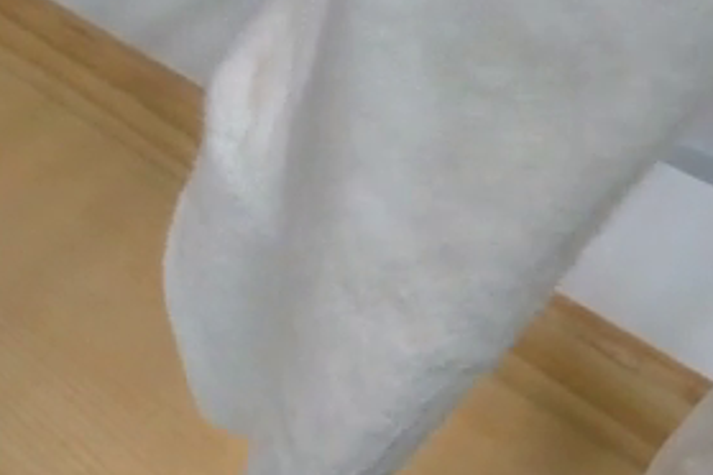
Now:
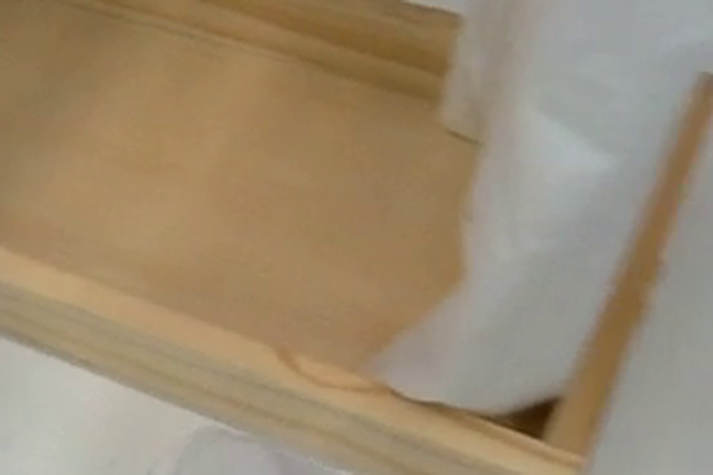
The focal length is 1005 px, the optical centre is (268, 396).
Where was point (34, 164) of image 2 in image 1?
[61, 406]
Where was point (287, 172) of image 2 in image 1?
out of view
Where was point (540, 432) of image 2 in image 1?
out of view
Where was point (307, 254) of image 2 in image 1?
out of view
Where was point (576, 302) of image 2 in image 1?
out of view
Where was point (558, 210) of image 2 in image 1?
out of view
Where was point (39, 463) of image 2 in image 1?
out of view
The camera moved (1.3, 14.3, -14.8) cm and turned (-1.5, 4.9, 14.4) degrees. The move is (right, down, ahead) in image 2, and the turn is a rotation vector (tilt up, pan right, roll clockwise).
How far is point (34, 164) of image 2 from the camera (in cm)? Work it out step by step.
In image 1: (61, 406)
Lens distortion: small
With the camera's turn undone = (61, 406) rotated by (1.5, -4.9, -14.4) degrees = (-23, 443)
Disparity in y = 443 - 164 = 279 px
Pixels from centre = 443 - 396 = 47 px
Depth = (focal length · move down - pixels from centre · move ahead) / disparity = (1005 · 14.3 - 47 · (-14.8)) / 279 = (14371.5 - (-695.6)) / 279 = 15067.1 / 279 = 54.0 cm
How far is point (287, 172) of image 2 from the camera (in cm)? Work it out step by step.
In image 1: out of view, so can't triangulate
Depth ≈ 52.0 cm
